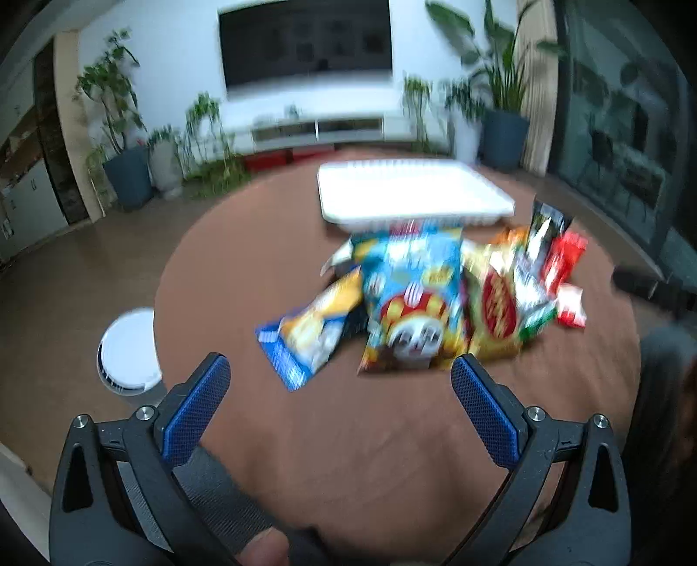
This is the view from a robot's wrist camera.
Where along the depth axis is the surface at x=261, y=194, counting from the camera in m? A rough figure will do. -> 0.60
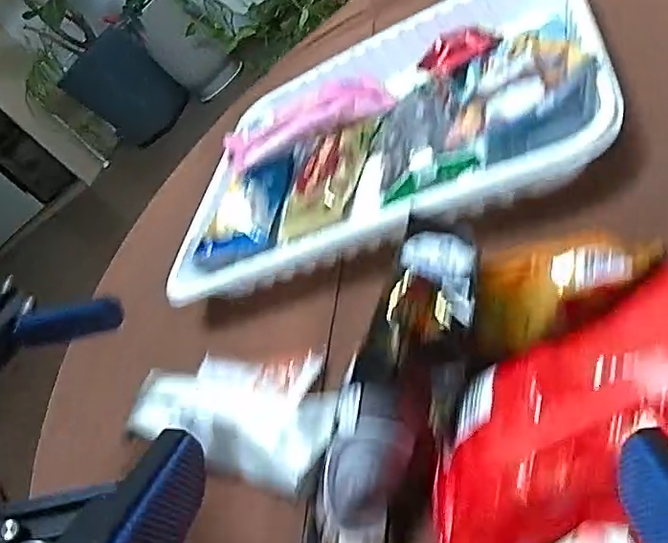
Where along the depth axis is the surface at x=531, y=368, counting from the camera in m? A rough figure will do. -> 0.17
